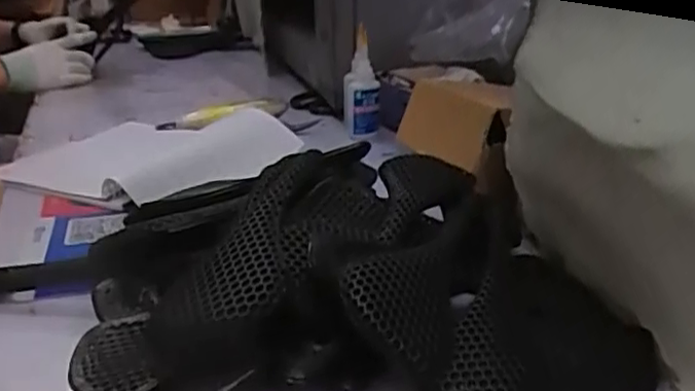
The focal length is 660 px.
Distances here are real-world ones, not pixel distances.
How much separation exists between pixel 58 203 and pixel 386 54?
43.8 centimetres

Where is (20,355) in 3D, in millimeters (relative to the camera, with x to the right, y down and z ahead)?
(-228, 111, 462)

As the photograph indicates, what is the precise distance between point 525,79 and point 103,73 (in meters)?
0.867

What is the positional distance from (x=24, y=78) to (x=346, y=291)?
106.2 cm

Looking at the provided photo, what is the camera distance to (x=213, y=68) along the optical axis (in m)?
1.284

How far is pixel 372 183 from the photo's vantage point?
0.625m

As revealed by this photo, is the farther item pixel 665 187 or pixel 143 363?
pixel 143 363

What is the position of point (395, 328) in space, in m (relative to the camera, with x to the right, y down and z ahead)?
(0.026, 0.073, 0.363)

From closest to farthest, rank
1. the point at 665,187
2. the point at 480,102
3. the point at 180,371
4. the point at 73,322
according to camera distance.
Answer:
1. the point at 665,187
2. the point at 180,371
3. the point at 73,322
4. the point at 480,102

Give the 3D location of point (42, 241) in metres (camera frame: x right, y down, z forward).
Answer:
(-0.289, 0.043, 0.628)

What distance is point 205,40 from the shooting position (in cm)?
155.4

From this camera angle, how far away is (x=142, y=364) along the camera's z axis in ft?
1.279

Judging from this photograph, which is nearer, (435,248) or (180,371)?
(180,371)

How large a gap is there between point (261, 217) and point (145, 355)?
0.114 meters

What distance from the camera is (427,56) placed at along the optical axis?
895 millimetres

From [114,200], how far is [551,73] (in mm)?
439

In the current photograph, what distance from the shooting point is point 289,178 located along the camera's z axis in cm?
48.8

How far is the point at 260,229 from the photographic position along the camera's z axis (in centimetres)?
43.8

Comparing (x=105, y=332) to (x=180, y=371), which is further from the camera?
(x=105, y=332)

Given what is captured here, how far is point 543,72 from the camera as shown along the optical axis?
505mm

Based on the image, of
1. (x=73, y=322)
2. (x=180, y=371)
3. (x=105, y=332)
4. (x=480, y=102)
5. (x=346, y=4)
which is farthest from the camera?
(x=346, y=4)

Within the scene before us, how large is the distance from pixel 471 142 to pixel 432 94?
0.075 meters

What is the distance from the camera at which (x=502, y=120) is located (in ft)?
1.886
